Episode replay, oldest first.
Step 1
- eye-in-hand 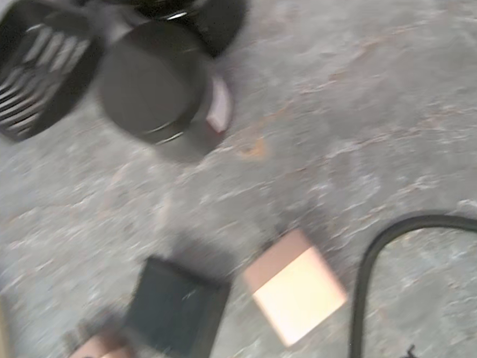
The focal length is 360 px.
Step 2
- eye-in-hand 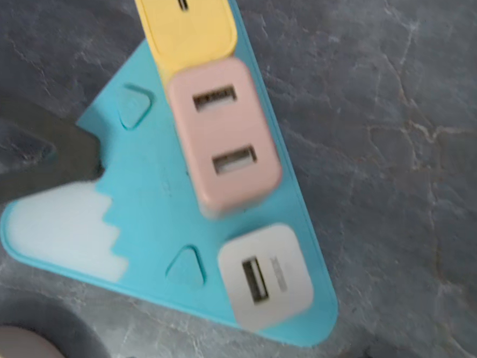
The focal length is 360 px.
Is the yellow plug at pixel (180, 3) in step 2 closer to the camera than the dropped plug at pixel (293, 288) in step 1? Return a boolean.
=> True
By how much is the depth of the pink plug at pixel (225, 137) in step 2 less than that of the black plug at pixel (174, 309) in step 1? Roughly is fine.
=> 11 cm.
